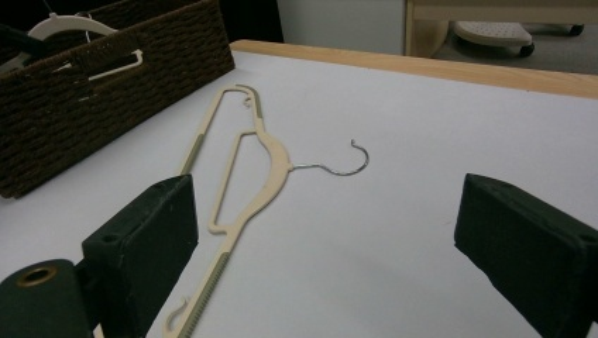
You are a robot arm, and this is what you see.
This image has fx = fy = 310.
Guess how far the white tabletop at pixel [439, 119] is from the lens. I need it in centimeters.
The camera is 33.6 centimeters from the white tabletop at pixel [439, 119].
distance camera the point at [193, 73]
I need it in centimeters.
Its depth is about 48.8 centimeters.
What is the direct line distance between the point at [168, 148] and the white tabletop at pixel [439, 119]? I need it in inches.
Best guess: 12.8 inches.
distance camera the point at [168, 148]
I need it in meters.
Roughly 0.390 meters.
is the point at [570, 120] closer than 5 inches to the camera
No
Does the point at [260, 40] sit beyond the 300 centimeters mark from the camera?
No
